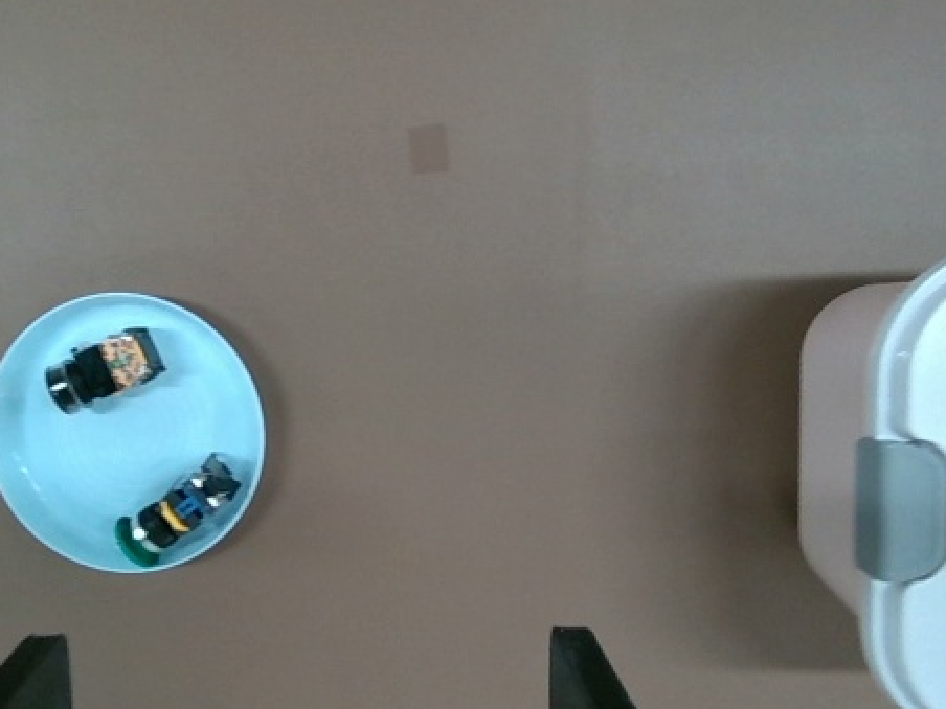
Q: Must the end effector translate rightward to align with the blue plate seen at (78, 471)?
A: no
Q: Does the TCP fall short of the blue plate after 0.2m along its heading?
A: yes
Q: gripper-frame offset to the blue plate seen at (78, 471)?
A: left by 0.185m; down by 0.060m; forward by 0.377m
